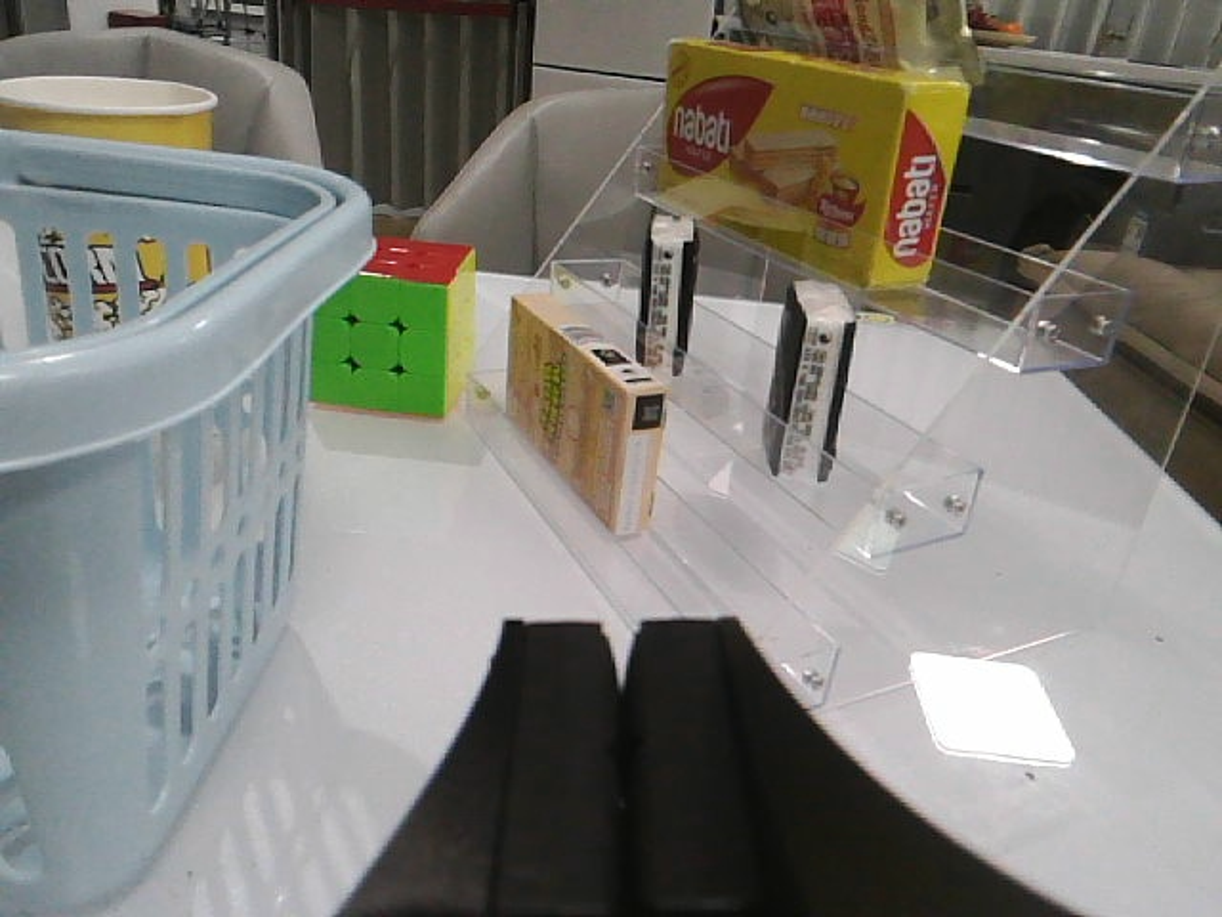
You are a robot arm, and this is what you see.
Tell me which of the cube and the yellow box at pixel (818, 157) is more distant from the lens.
the cube

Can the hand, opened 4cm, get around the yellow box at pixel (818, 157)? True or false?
false

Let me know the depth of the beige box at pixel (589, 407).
49.0cm

